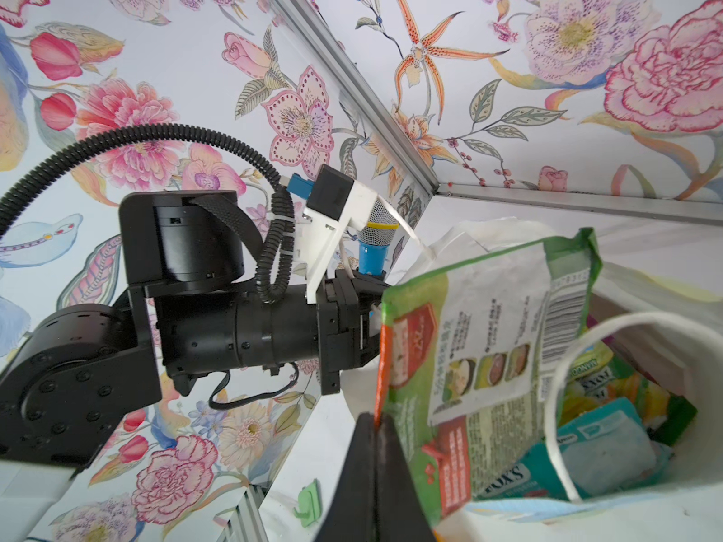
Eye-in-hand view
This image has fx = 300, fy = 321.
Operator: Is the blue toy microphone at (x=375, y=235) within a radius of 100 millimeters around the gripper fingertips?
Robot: Nope
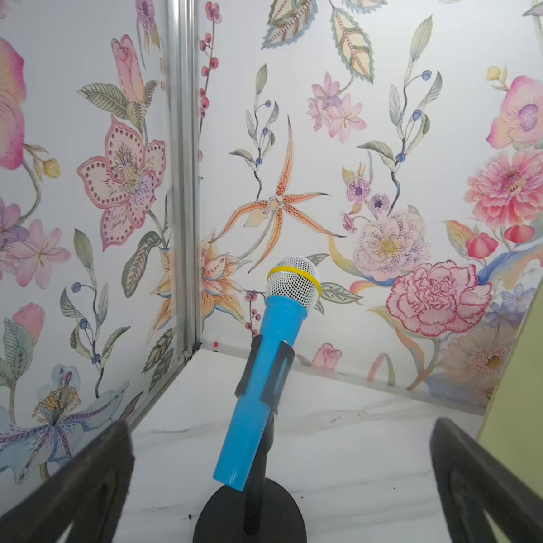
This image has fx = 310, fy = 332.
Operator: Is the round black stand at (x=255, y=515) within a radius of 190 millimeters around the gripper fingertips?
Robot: Nope
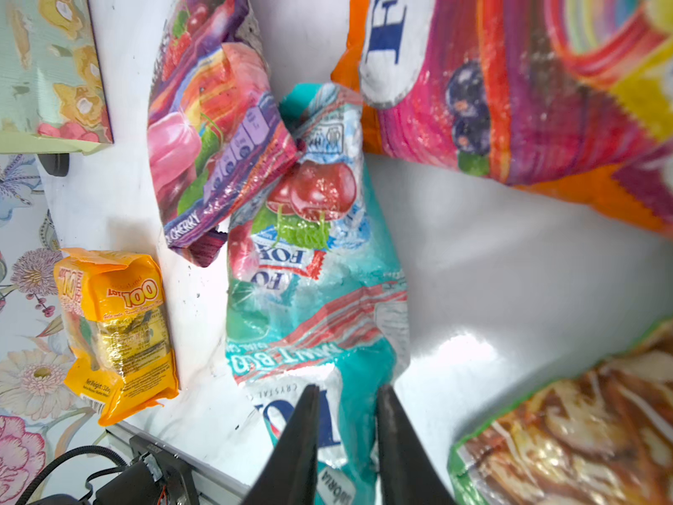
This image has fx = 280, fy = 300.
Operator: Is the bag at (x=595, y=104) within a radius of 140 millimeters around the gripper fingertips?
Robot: Yep
